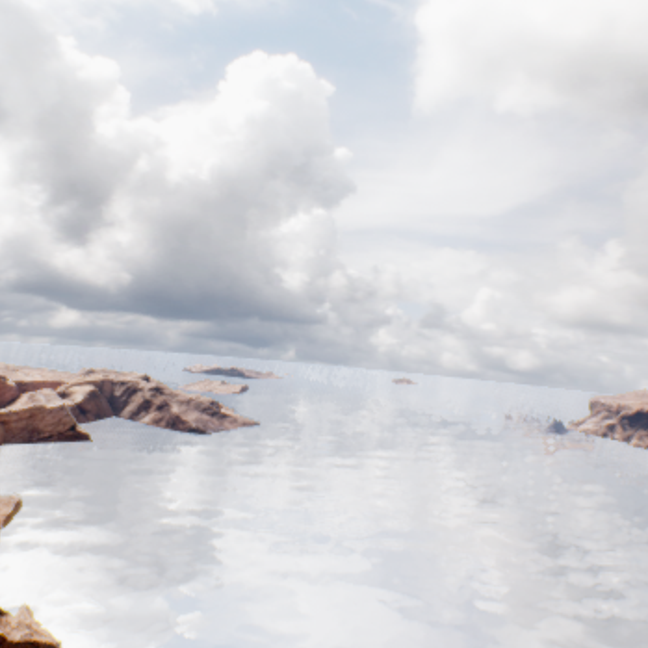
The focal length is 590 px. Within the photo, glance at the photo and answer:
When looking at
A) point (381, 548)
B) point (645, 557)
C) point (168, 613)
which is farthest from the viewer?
point (645, 557)

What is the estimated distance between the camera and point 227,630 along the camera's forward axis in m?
55.0

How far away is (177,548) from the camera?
7238cm

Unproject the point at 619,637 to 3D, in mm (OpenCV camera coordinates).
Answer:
(27625, 29030, 61851)

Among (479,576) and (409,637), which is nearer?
(409,637)

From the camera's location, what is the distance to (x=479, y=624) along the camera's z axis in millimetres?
61262

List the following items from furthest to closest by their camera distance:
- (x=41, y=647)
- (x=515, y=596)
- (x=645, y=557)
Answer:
(x=645, y=557)
(x=515, y=596)
(x=41, y=647)

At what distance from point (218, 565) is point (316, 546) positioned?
1393 centimetres

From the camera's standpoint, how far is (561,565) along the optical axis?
80115 millimetres

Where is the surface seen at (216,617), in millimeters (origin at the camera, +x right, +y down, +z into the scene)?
(-9977, 26005, 57077)

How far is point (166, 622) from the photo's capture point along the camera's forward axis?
55101 millimetres

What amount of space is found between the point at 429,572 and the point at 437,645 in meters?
16.8

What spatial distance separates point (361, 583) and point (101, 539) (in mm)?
30752

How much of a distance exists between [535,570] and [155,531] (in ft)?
153

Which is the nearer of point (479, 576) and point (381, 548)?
point (479, 576)

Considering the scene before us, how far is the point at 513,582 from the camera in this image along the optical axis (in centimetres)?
7294

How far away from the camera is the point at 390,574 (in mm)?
71360

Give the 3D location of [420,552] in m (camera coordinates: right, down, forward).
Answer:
(11.78, 27.97, 79.52)

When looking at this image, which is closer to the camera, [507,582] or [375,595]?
[375,595]

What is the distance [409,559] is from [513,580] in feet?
38.8

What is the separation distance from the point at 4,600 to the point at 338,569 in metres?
34.2

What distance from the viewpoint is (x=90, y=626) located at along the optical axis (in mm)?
52976

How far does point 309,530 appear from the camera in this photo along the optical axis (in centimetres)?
8375
